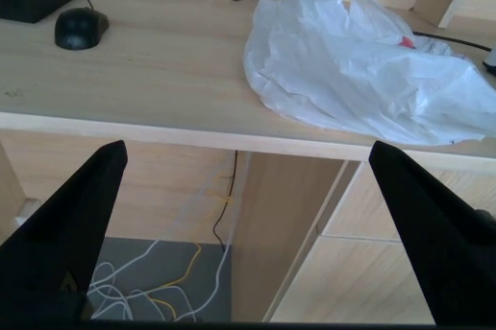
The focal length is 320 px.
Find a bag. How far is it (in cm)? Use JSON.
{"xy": [372, 62], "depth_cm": 23.9}
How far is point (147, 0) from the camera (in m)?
0.528
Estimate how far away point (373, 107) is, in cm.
26.6
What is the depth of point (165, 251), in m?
1.186
